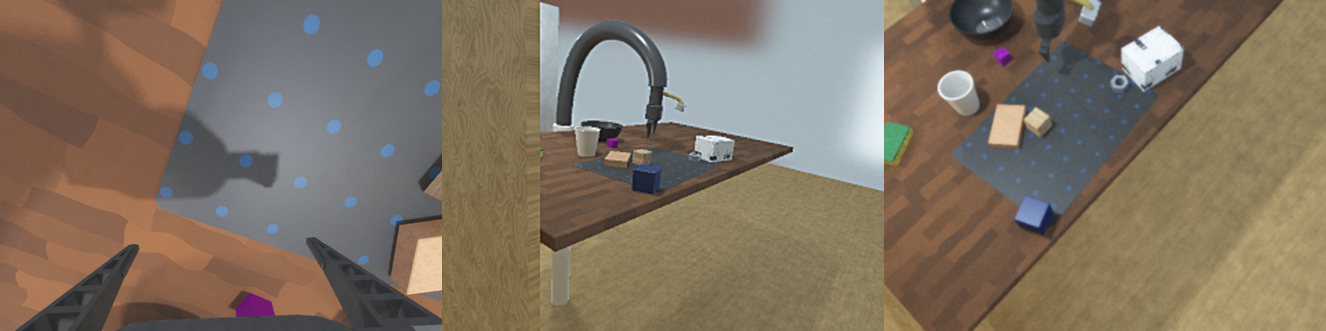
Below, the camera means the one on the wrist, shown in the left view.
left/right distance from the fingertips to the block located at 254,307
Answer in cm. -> right: 3.5 cm
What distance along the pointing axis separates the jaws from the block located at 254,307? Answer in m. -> 0.045 m
